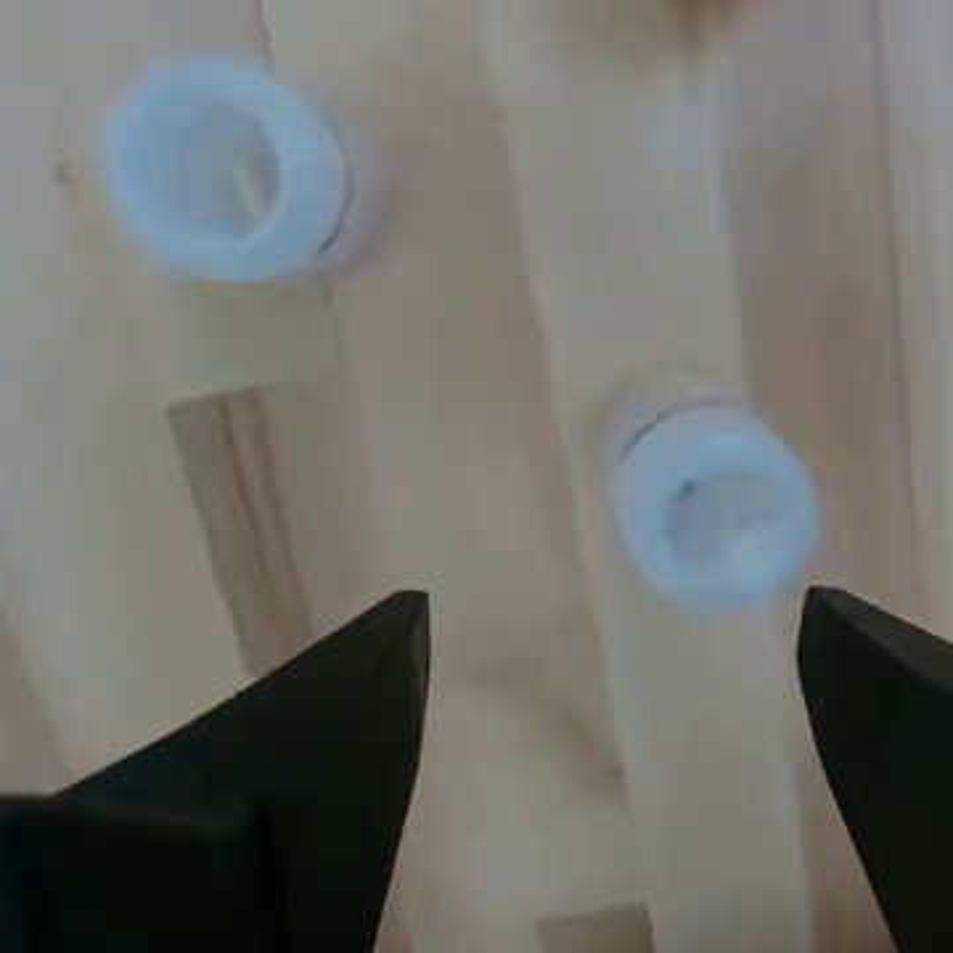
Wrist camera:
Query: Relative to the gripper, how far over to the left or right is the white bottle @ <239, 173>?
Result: 2.1 in left, more or less.
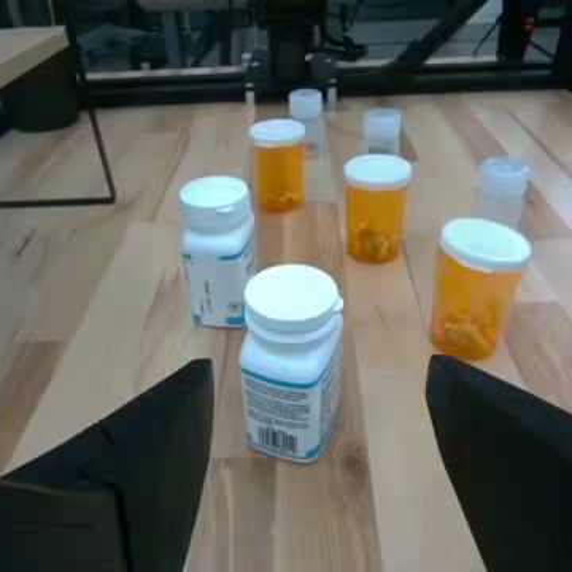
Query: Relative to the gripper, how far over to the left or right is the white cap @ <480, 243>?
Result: 3.7 in right, more or less.
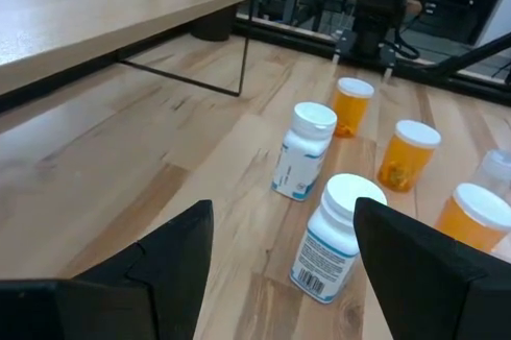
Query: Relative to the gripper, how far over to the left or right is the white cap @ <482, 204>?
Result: 6.3 in right, more or less.
